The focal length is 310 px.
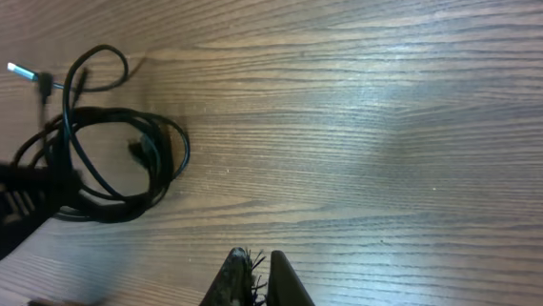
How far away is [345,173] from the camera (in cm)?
28.7

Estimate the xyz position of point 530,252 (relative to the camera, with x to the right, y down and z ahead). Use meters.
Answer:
(0.203, 0.078, 0.246)

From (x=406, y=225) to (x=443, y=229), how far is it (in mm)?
29

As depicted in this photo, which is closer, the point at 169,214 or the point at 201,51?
the point at 201,51

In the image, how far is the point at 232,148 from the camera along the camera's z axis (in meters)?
0.32

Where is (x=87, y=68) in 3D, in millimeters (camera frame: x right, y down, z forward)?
(-231, -106, 379)

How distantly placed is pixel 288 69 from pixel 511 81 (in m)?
0.17

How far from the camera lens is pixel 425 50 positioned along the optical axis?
0.818 ft

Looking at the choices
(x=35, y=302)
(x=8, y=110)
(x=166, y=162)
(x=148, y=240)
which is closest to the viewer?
(x=166, y=162)

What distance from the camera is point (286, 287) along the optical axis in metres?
0.07

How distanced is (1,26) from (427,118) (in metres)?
0.56

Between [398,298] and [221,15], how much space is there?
0.32 metres

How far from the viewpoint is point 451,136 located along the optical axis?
0.828ft

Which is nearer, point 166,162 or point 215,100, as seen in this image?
point 215,100

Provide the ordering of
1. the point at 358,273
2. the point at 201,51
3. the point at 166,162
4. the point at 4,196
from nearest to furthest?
1. the point at 4,196
2. the point at 358,273
3. the point at 201,51
4. the point at 166,162

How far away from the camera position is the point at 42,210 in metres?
0.22

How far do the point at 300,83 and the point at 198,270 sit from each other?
0.809ft

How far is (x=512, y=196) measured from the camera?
244mm

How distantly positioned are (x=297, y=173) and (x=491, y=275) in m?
0.18

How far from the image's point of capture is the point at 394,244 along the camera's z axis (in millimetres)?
282

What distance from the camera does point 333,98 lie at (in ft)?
0.92

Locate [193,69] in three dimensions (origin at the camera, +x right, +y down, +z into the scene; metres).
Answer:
(-0.083, -0.089, 0.326)

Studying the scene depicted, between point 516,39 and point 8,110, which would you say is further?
point 8,110
